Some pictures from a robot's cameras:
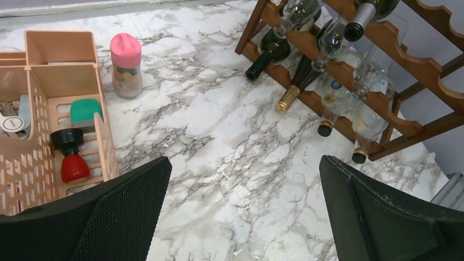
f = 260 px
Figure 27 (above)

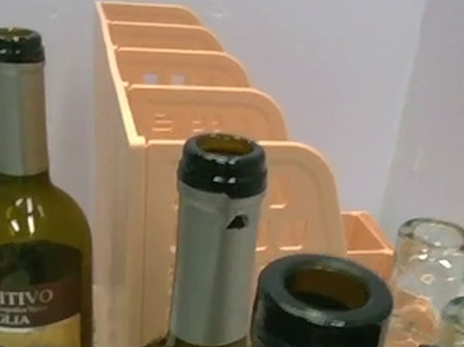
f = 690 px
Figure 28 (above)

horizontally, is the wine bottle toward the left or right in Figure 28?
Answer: Left.
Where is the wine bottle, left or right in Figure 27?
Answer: Right.
